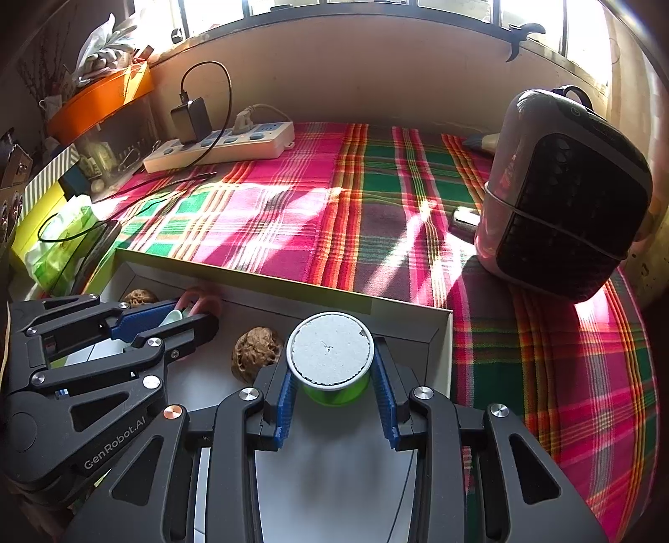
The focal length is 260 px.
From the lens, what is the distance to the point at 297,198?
8.74 inches

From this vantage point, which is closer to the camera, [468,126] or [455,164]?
[455,164]

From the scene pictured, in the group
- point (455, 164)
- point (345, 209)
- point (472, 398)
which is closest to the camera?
point (472, 398)

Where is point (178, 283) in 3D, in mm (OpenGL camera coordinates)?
(-109, -2, -158)

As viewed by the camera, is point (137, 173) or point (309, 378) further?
point (137, 173)

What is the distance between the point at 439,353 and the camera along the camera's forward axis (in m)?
0.110

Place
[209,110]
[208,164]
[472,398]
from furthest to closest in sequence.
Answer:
[209,110], [208,164], [472,398]

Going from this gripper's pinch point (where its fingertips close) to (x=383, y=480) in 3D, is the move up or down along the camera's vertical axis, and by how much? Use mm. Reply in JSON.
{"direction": "down", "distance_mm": 57}

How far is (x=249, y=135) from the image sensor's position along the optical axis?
0.283 m

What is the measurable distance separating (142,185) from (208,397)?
0.356m

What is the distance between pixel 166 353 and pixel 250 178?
0.214m

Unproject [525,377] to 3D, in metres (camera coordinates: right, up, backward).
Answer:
(0.116, -0.058, -0.114)

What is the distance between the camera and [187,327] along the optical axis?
4.65 inches

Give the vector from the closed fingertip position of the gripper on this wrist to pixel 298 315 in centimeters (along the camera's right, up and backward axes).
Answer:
(-2.0, 1.7, -1.3)

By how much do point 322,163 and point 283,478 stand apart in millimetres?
284

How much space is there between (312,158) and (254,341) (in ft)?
0.770

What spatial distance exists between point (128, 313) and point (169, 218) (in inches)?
6.17

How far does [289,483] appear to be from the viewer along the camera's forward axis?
0.093 meters

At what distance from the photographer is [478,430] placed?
0.197 feet

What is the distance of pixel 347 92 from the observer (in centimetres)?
33.8

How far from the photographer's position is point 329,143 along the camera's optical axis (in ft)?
0.995

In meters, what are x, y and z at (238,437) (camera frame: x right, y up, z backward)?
(-0.025, -0.043, -0.057)

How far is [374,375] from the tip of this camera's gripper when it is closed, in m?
0.036

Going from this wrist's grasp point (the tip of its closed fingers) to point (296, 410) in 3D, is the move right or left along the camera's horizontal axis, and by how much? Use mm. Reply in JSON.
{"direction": "left", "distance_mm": 19}

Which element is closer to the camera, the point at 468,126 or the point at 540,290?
the point at 540,290

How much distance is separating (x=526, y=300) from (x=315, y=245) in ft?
0.526

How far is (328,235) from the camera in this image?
0.191m
